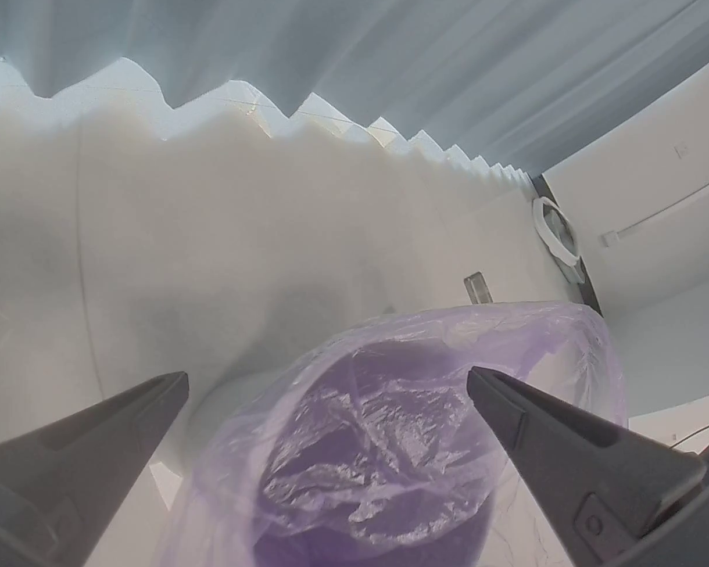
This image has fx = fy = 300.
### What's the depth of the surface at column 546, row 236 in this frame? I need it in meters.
1.440 m

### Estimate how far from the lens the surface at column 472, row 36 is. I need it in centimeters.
42.6 cm

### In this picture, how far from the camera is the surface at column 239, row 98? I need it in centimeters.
47.3 cm

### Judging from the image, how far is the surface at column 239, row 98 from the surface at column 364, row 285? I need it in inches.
16.7 in

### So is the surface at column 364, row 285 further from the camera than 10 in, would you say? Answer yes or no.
yes

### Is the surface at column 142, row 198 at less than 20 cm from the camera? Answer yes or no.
no

